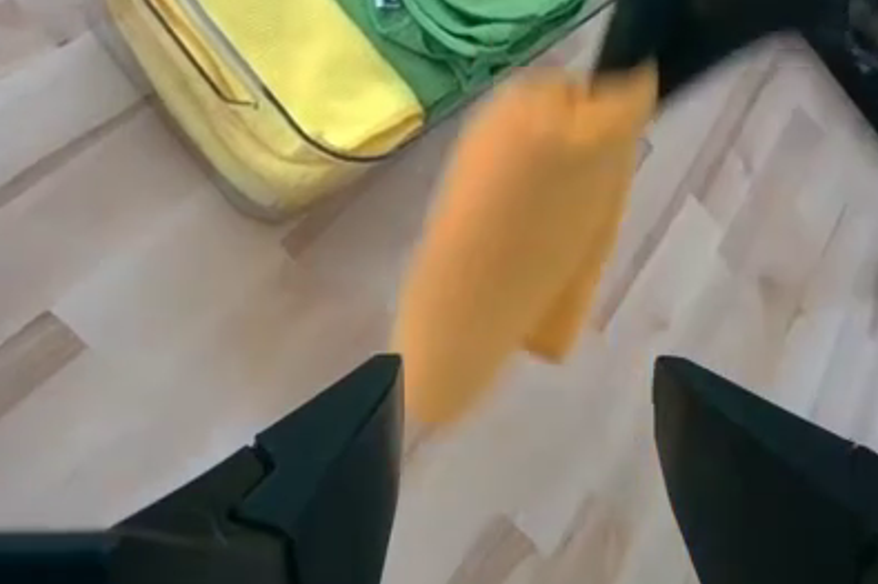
Is the yellow towel at x=292, y=41 farther from the right or left edge of the photo? Right.
With the gripper at the image centre, which of its sides is more likely to bump the yellow towel at x=292, y=41, left or right? Left.
